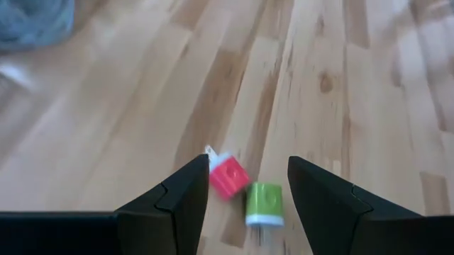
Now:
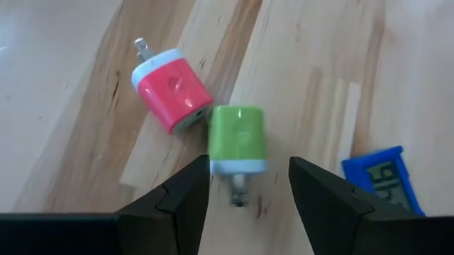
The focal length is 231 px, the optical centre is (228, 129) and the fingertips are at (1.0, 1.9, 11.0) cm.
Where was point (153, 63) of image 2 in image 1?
[217, 160]
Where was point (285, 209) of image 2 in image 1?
[302, 249]
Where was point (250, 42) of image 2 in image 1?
[267, 137]
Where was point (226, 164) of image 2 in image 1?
[256, 218]
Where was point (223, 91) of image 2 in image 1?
[253, 172]
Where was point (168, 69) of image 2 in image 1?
[225, 163]
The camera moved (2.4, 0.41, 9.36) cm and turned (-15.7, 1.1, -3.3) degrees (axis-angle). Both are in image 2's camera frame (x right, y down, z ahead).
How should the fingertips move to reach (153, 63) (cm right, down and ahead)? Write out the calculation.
Match in image 1: (217, 160)
Lens distortion: small
Without the rotation = (217, 160) rotated by (15.7, -1.1, 3.3) degrees = (213, 96)
Parallax in x = 213 - 153 = 60 px
Pixels from centre = 213 - 228 = -15 px
Depth = (focal length * move right - pixels from centre * move ahead) / parallax = (231 * 2.4 - (-15) * 9.36) / 60 = (554.4 - (-140.4)) / 60 = 694.8 / 60 = 11.6 cm
Right of the camera = (x - centre x) * depth / focal length = (153 - 228) * 11.6 / 231 = -3.8 cm
Down from the camera = (y - centre y) * depth / focal length = (63 - 129) * 11.6 / 231 = -3.3 cm
From the fingertips = (right, down, depth) - fingertips = (-3.8, -3.3, 11.6) - (1.0, 1.9, 11.0) = (-4.8, -5.2, 0.6) cm
Is that point where the fingertips would close? no
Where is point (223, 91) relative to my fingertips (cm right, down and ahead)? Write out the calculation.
Match in image 1: (253, 172)
Lens distortion: small
Without the rotation = (253, 172) rotated by (15.7, -1.1, 3.3) degrees = (248, 109)
Parallax in x = 248 - 223 = 25 px
Pixels from centre = 248 - 228 = 20 px
Depth = (focal length * move right - pixels from centre * move ahead) / parallax = (231 * 2.4 - 20 * 9.36) / 25 = (554.4 - 187.2) / 25 = 367.2 / 25 = 14.7 cm
Right of the camera = (x - centre x) * depth / focal length = (223 - 228) * 14.7 / 231 = -0.3 cm
Down from the camera = (y - centre y) * depth / focal length = (91 - 129) * 14.7 / 231 = -2.4 cm
From the fingertips = (right, down, depth) - fingertips = (-0.3, -2.4, 14.7) - (1.0, 1.9, 11.0) = (-1.3, -4.3, 3.7) cm
Is that point where the fingertips would close? no
